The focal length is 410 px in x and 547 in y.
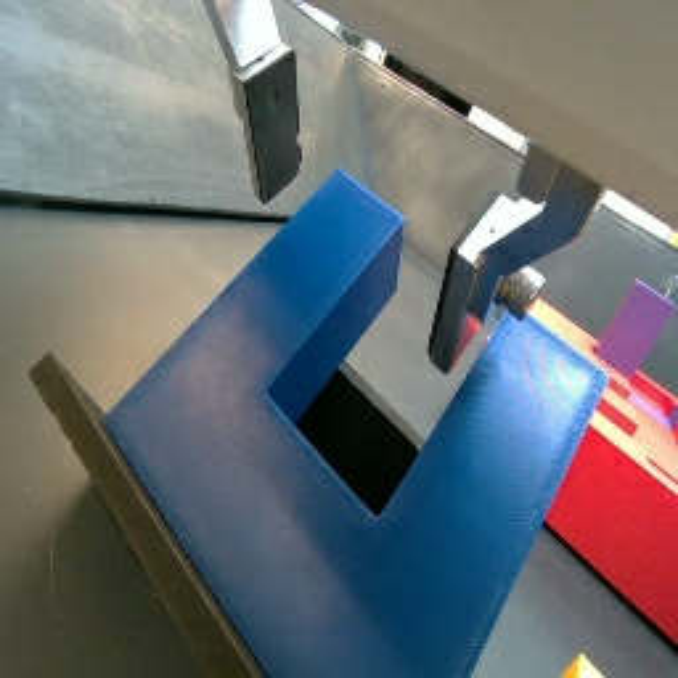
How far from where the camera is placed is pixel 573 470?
0.225 meters

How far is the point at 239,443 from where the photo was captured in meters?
0.108

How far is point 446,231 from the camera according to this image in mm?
552

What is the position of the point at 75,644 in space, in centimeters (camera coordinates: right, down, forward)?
(-6.5, 5.8, 10.4)

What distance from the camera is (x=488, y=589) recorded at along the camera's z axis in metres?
0.091

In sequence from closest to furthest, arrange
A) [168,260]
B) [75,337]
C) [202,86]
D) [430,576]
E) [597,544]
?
[430,576]
[75,337]
[597,544]
[168,260]
[202,86]

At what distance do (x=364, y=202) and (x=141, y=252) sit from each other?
0.168m

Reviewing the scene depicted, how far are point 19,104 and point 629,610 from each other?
39.2 cm

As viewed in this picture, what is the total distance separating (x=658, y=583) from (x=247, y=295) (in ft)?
0.769

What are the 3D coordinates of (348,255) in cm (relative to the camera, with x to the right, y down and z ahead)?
(0.5, -2.0, 13.3)

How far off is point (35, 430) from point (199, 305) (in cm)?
11.0

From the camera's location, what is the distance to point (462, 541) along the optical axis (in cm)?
9.6

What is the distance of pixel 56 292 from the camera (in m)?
0.192

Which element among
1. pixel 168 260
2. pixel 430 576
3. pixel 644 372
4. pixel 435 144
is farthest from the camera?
pixel 435 144

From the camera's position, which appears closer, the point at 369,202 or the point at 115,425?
the point at 115,425

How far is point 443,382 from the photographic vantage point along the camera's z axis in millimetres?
319

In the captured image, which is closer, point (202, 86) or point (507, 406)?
point (507, 406)

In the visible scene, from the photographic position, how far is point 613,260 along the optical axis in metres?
0.469

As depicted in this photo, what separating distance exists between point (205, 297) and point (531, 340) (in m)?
0.188

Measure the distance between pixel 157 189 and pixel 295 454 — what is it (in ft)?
0.795

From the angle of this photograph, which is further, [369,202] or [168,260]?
[168,260]

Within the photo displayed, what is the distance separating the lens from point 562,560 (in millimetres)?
223

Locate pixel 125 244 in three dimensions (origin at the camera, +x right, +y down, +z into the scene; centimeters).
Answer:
(-12.5, -4.3, 25.0)
